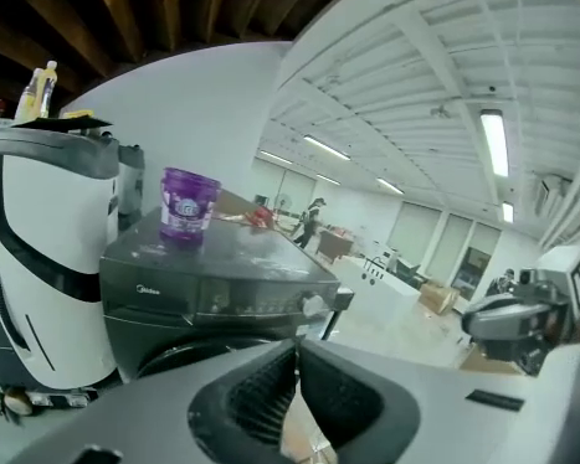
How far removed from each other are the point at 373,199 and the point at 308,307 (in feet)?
21.12

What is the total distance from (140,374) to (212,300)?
0.28m

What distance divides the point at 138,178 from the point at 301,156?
516.1cm

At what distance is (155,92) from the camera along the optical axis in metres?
1.19

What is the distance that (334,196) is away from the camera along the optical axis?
21.542 feet

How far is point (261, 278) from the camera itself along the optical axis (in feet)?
1.36

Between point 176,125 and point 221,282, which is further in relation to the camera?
point 176,125

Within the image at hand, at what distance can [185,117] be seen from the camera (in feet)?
4.55

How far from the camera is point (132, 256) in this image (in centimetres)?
31.6

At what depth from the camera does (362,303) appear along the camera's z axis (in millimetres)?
2996

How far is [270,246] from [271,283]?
11.10 inches

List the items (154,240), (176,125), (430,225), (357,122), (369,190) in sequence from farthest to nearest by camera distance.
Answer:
1. (369,190)
2. (430,225)
3. (357,122)
4. (176,125)
5. (154,240)

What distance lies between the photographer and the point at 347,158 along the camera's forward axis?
13.881 feet

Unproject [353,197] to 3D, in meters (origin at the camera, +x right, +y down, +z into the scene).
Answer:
(2.220, -1.222, 6.353)

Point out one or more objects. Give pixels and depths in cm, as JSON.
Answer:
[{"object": "detergent drawer", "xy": [154, 294], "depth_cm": 32.1}]

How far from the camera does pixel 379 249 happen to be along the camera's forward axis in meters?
5.61

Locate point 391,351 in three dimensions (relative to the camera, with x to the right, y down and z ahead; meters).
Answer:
(1.336, 1.556, 1.975)

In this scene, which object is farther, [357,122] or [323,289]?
[357,122]
